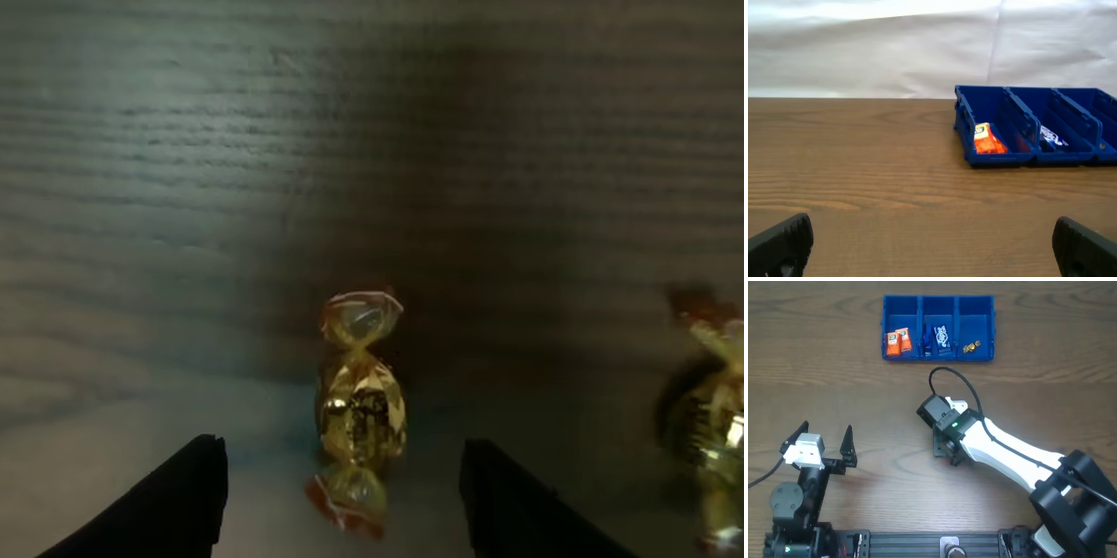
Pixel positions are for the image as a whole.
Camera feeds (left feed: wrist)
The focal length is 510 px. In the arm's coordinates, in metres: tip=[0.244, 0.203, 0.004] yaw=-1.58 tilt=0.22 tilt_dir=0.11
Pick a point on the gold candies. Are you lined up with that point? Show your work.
Gold candies: pixel (360, 411)
Going straight down, the gripper lands at: (352, 439)
Gap right in the image ~ 0.002 m
Gap up in the image ~ 0.009 m
Image right, in the arm's axes = (cos(yaw), sin(yaw)) = (cos(-1.58), sin(-1.58)) = (-0.009, -1.000)
Image up, in the arm's axes = (-sin(yaw), cos(yaw)) = (1.000, -0.009)
Move = gap right * image right + gap up * image up = 0.002 * (-0.009, -1.000) + 0.009 * (1.000, -0.009) = (0.009, -0.002) m
Goal = tip + move = (0.244, 0.203) + (0.009, -0.002) = (0.253, 0.201) m
Distance to move = sqrt(0.009**2 + (-0.002)**2) = 0.009 m
Lined up (within 0.02 m)? 0.009 < 0.02, so yes
